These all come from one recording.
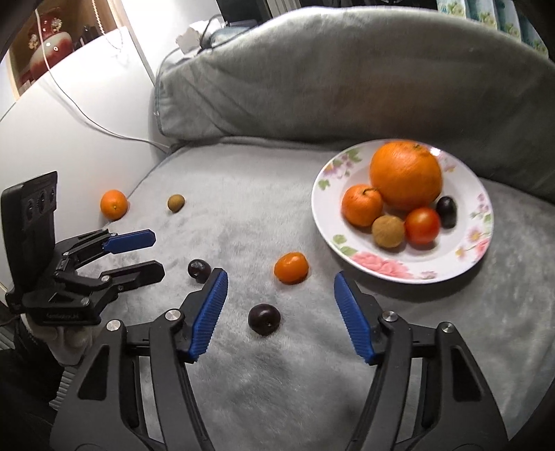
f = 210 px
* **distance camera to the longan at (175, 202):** 29cm.
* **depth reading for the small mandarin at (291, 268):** 17cm.
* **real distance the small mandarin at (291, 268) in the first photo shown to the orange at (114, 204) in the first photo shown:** 39cm.
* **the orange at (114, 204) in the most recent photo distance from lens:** 33cm.
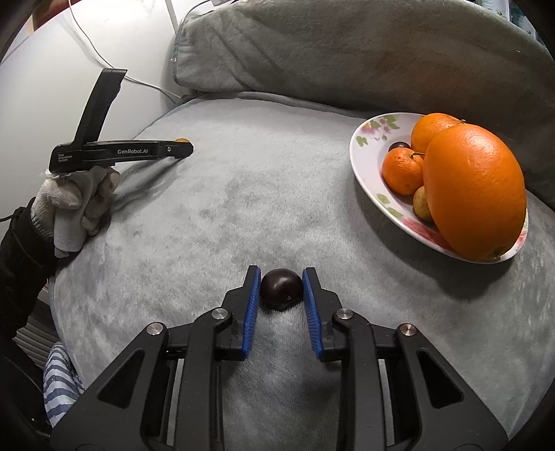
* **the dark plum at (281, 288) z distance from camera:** 11cm.
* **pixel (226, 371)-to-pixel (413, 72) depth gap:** 6cm.
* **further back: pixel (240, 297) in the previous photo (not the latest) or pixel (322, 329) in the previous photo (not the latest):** Pixel (240, 297) in the previous photo (not the latest).
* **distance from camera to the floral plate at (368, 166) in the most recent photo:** 15cm.
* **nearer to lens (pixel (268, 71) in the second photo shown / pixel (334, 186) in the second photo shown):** Pixel (334, 186) in the second photo shown.
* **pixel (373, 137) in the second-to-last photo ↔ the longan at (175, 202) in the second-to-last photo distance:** 29cm.
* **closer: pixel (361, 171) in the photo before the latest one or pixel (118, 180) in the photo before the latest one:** Pixel (361, 171) in the photo before the latest one.
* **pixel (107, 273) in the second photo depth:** 15cm.
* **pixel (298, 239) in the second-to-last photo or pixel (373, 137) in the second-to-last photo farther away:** Pixel (373, 137) in the second-to-last photo.
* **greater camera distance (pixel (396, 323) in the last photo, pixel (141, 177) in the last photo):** Pixel (141, 177) in the last photo.
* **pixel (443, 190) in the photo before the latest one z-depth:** 17cm.
